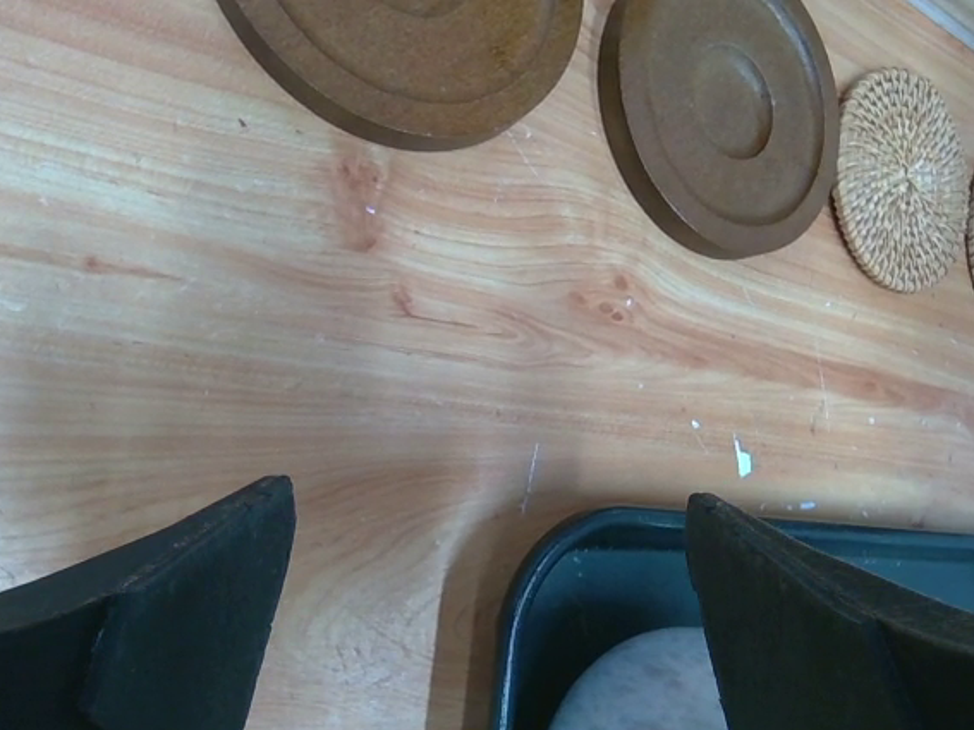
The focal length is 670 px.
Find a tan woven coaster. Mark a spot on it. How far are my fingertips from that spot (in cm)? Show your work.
Where the fingertips would meet: at (486, 502), depth ≈ 14.9 cm
Tan woven coaster: at (900, 189), depth ≈ 28.7 cm
Forward = object depth − fingertip depth = 28.7 − 14.9 = 13.8 cm
Right of the fingertips ≈ 17.9 cm
Down from the fingertips ≈ -11.8 cm
Distance = √(forward² + right² + down²) = √(13.8² + 17.9² + (-11.8)²) = 25.5 cm
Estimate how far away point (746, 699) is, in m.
0.112
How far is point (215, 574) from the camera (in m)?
0.108
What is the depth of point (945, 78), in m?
0.316
